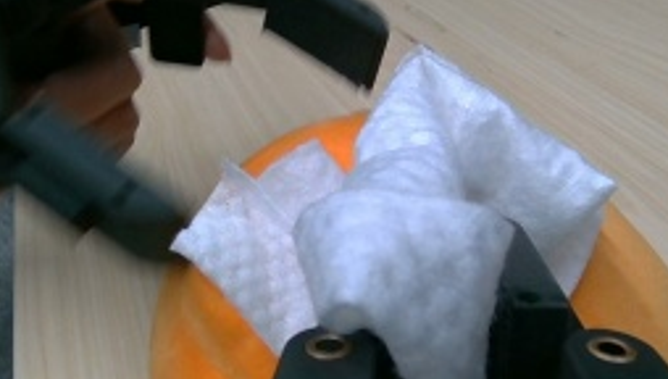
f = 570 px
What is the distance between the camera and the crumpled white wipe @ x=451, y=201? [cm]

7.7 centimetres

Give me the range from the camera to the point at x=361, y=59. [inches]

6.8 inches

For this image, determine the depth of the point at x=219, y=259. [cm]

9.4 centimetres

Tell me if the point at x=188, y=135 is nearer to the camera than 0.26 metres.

no

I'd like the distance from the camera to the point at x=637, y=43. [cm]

34.9 centimetres

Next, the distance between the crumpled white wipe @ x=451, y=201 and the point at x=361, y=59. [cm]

10.5 centimetres

